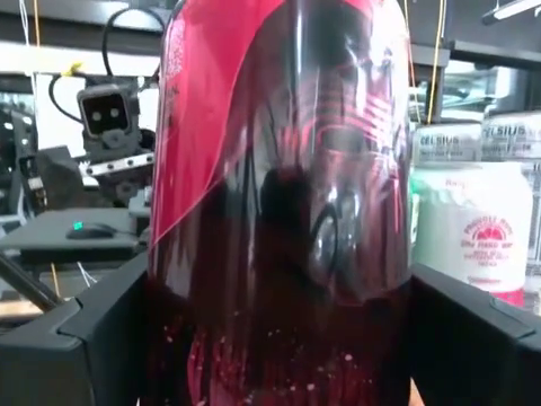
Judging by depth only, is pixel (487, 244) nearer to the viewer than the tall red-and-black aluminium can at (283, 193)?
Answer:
nope
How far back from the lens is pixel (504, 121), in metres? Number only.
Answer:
0.236
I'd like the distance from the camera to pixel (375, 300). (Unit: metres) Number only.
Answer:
0.075
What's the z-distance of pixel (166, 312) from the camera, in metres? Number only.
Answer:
0.074
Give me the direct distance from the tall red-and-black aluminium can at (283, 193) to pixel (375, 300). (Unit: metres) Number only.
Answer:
0.029
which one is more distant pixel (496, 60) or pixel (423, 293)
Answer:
pixel (496, 60)
